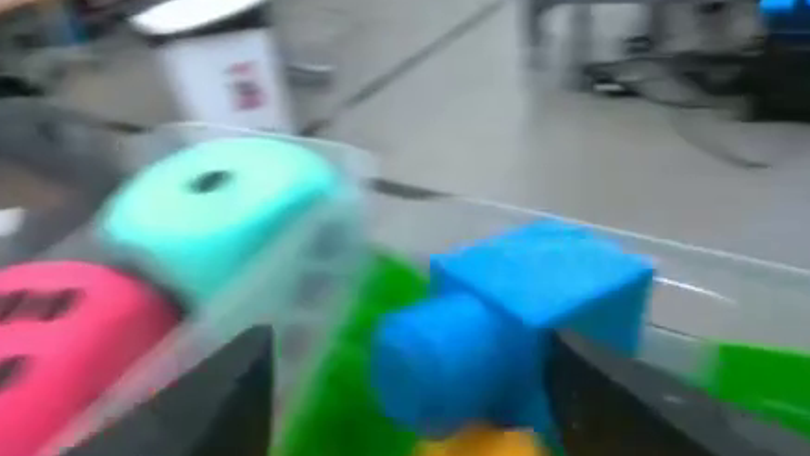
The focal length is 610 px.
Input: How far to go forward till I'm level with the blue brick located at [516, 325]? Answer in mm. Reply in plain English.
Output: About 7 mm along the axis.
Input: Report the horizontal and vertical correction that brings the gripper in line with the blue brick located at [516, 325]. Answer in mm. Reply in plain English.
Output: 19 mm to the right and 2 mm up should do it.
